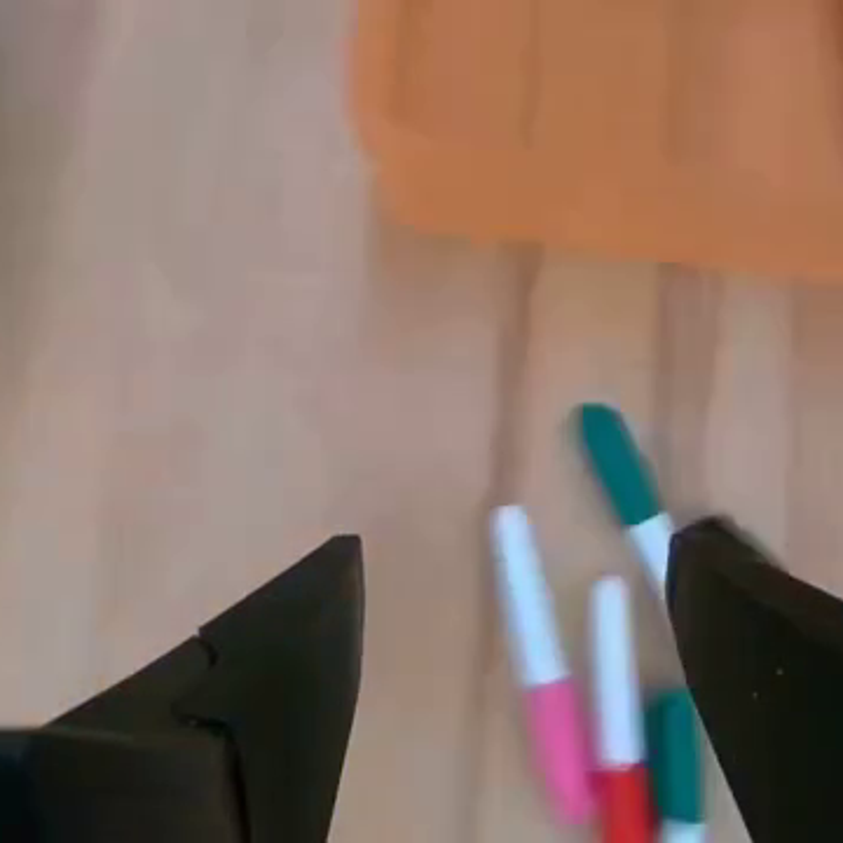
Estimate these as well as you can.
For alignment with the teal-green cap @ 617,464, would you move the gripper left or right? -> right
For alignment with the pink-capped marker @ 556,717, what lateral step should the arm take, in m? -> 0.022 m right
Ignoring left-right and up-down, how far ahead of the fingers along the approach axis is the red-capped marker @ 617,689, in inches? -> 3.1 in
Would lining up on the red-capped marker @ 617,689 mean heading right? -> yes
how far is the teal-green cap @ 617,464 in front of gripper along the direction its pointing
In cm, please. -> 11.1 cm
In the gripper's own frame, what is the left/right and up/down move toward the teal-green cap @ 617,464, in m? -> 0.042 m right, then 0.031 m down
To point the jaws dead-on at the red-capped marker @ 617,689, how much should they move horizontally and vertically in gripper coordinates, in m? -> 0.040 m right, then 0.087 m down
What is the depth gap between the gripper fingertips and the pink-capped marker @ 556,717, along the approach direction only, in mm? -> 73 mm
